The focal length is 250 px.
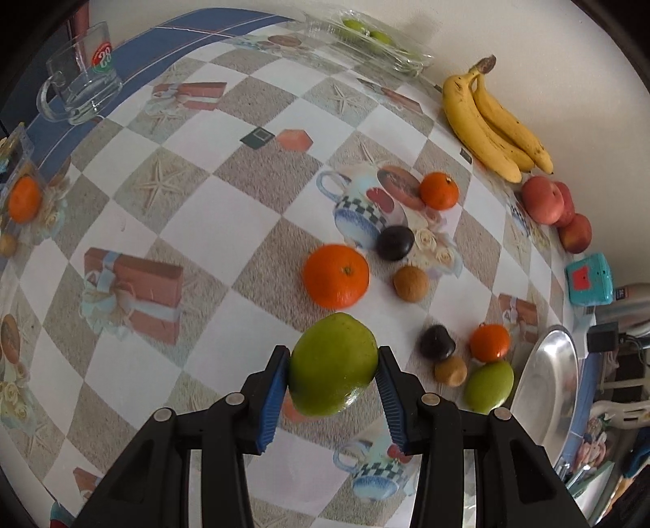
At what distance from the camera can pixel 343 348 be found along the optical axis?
97 millimetres

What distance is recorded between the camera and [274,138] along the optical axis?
0.580 feet

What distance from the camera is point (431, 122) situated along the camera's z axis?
242 millimetres

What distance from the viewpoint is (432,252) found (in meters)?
0.20

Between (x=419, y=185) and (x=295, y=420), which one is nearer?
(x=295, y=420)

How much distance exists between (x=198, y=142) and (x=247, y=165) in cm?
5.1

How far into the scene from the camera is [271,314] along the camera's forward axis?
15.1cm

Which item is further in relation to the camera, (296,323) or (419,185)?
(419,185)

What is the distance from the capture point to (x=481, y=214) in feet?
0.74

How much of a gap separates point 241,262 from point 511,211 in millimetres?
316

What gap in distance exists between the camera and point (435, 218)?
8.10 inches

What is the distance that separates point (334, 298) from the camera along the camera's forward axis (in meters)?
0.14

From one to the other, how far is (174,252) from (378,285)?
0.467 feet

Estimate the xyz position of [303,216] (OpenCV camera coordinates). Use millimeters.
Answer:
(-18, -49, 171)

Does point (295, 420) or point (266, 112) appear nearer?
point (295, 420)

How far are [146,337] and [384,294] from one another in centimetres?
16.6

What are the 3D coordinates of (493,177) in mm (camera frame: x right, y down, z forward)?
(216, -143, 254)
